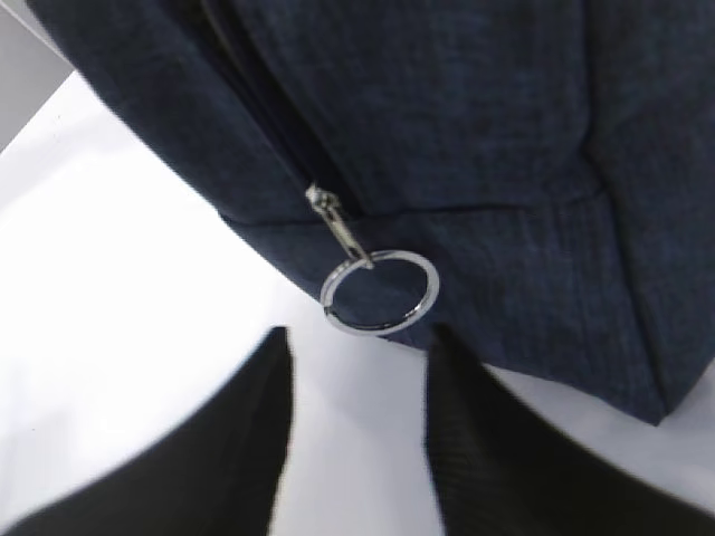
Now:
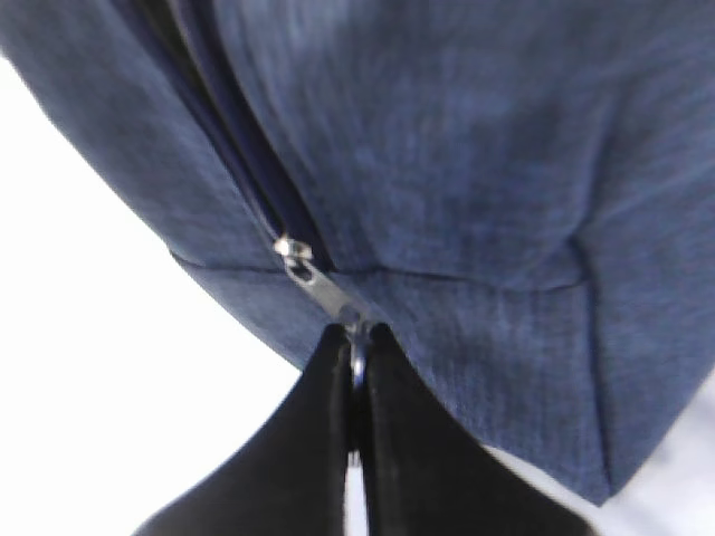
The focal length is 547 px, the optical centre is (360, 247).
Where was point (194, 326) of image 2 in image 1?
[275, 312]
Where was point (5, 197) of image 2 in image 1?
[105, 240]
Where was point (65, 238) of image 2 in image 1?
[159, 262]
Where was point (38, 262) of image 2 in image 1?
[141, 287]
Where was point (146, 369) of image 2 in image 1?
[241, 354]
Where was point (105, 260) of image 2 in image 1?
[194, 274]
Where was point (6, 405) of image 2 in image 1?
[134, 406]
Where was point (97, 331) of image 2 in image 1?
[197, 332]
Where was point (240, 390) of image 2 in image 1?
[321, 356]
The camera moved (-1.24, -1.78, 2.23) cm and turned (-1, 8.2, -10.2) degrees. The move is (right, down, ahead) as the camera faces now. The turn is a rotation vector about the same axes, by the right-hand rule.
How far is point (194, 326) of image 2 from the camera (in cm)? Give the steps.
Same point in image 1: (275, 312)
Lens distortion: small
With the camera's turn undone = (275, 312) rotated by (1, -8.2, 10.2) degrees = (183, 281)
Disparity in y = 281 − 326 = -45 px
Pixels from centre = 281 − 247 = 34 px
Depth = (focal length × move down − pixels from centre × move ahead) / disparity = (547 × (-1.78) − 34 × 2.23) / (-45) = (-973.66 − 75.82) / (-45) = -1049.48 / (-45) = 23.3 cm
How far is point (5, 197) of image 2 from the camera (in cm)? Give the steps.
Same point in image 1: (105, 240)
Lens distortion: small
With the camera's turn undone = (105, 240) rotated by (1, -8.2, 10.2) degrees = (9, 173)
Disparity in y = 173 − 197 = -24 px
Pixels from centre = 173 − 247 = -74 px
Depth = (focal length × move down − pixels from centre × move ahead) / disparity = (547 × (-1.78) − (-74) × 2.23) / (-24) = (-973.66 − (-165.02)) / (-24) = -808.64 / (-24) = 33.7 cm
